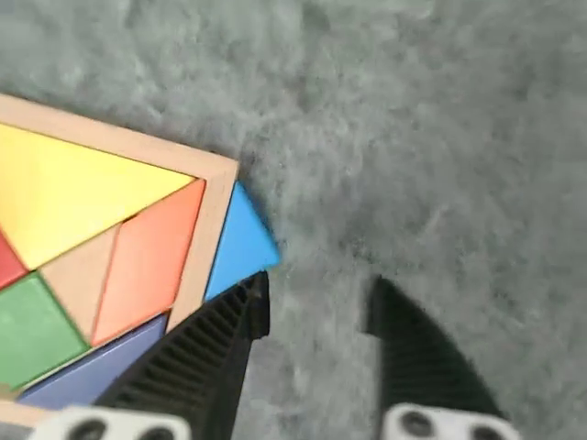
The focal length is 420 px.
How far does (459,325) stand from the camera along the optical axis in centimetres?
17.3

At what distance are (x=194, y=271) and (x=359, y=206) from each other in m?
0.07

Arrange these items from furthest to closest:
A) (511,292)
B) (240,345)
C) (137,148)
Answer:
(511,292) > (137,148) > (240,345)

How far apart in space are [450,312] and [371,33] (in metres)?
0.11

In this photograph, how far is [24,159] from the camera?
0.15 m

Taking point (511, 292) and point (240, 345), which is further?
point (511, 292)

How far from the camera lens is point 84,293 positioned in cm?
15.5

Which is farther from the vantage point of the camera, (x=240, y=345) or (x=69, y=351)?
(x=69, y=351)

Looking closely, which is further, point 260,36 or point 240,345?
point 260,36

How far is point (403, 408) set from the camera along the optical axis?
7.6 cm

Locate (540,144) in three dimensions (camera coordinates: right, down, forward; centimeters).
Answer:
(9.8, -2.8, 16.3)

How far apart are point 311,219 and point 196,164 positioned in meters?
0.05

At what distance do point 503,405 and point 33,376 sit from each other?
0.19 meters

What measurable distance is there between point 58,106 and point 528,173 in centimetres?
18.1

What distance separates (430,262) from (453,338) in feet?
0.11

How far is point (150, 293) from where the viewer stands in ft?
0.51

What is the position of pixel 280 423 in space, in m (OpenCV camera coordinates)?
(-0.004, 0.087, 0.175)

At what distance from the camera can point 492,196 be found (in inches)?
6.51

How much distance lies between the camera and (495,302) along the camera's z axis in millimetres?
172

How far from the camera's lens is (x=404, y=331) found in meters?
0.10

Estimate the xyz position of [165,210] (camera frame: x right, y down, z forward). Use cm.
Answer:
(-4.5, -0.2, 15.2)

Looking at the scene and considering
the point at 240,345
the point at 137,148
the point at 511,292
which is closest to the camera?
the point at 240,345

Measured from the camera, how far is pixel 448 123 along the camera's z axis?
161mm
